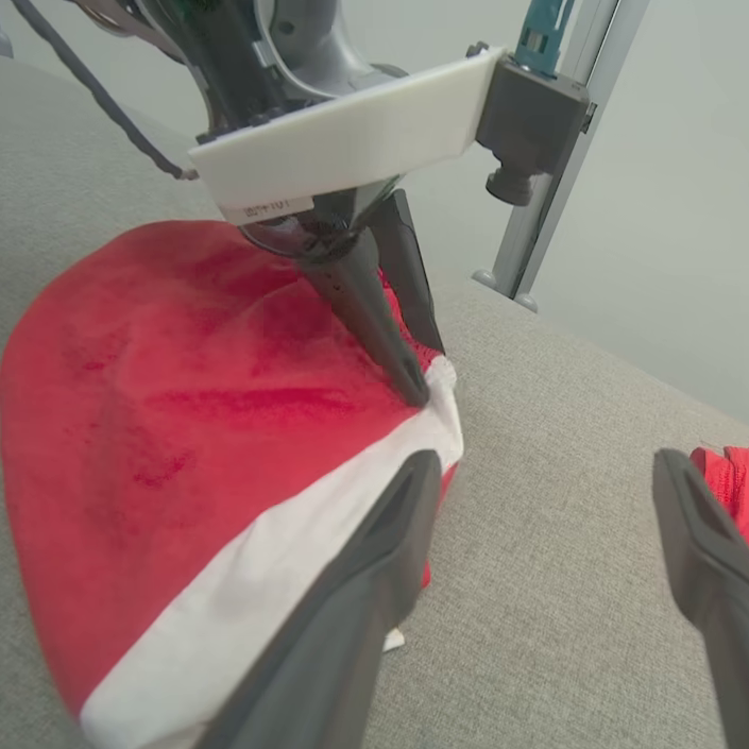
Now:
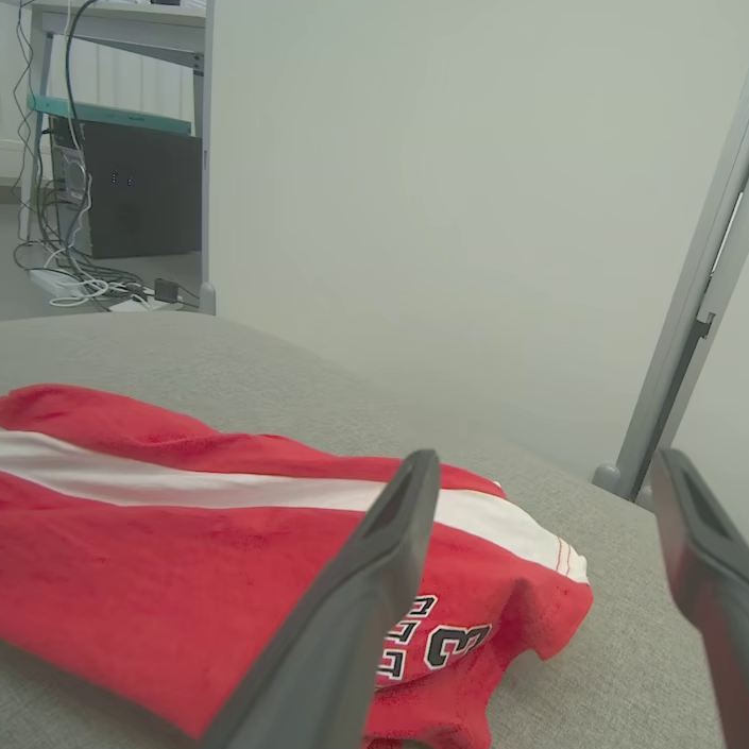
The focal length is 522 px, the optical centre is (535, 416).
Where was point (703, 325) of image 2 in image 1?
[585, 116]
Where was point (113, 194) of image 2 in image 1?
out of view
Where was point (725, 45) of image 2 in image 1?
out of view
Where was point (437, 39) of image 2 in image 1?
out of view
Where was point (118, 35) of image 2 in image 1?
out of view
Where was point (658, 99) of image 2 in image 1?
out of view
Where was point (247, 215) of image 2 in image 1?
out of view
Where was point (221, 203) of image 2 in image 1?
out of view
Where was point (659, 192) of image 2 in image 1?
out of view
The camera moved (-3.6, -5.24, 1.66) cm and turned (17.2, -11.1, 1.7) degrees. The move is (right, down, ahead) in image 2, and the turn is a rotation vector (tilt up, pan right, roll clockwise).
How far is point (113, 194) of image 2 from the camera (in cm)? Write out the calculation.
Match in image 1: out of view, so can't triangulate
Depth ≈ 165.3 cm
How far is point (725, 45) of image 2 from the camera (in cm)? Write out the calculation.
Match in image 1: out of view, so can't triangulate
Depth ≈ 60.6 cm
